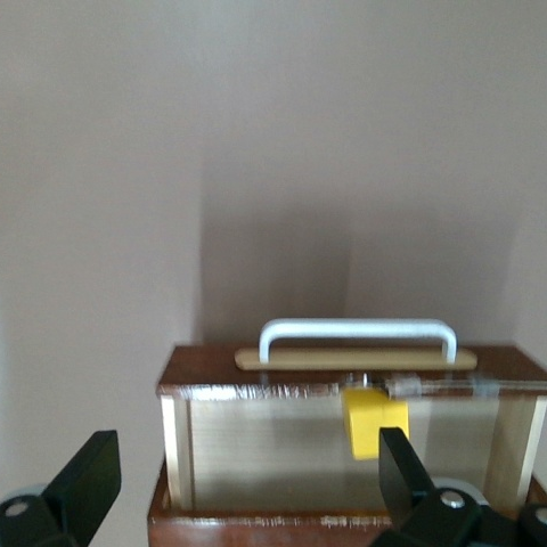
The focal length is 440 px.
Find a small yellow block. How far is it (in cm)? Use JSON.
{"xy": [370, 410], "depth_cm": 36.3}
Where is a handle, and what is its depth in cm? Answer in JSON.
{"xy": [277, 329], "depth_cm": 35.6}
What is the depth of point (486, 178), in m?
0.470
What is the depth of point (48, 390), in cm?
53.2
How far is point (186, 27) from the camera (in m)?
0.413
